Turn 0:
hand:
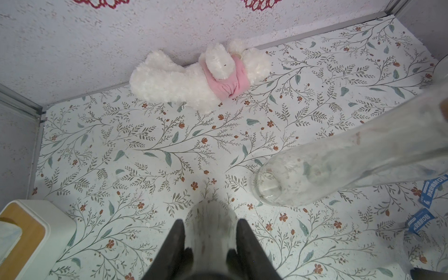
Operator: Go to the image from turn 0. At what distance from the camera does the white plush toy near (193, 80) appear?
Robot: I'd estimate 32.9 cm.
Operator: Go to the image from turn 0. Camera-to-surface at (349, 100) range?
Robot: I'd estimate 39.1 cm.
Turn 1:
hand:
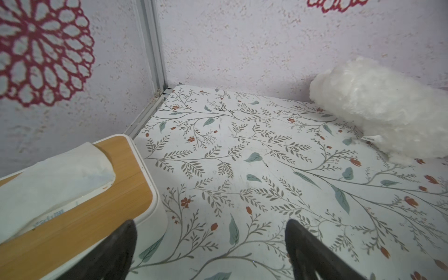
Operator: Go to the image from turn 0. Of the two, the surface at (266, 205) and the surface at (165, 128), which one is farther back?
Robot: The surface at (165, 128) is farther.
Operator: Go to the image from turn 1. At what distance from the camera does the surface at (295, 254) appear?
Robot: About 8.5 cm.
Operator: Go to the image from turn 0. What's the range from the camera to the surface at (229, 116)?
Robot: Around 40.4 cm.
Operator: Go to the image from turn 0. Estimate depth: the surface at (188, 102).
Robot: Looks like 35.8 cm.
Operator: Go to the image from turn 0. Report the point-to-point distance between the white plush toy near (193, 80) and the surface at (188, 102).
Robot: Roughly 4.9 cm in a straight line.
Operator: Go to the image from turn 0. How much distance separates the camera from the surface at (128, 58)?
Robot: The surface at (128, 58) sits about 44.1 cm away.
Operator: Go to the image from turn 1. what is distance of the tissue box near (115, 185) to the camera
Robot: Looks like 15.3 cm.
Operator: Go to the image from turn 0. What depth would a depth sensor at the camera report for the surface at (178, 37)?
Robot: 42.6 cm or so.
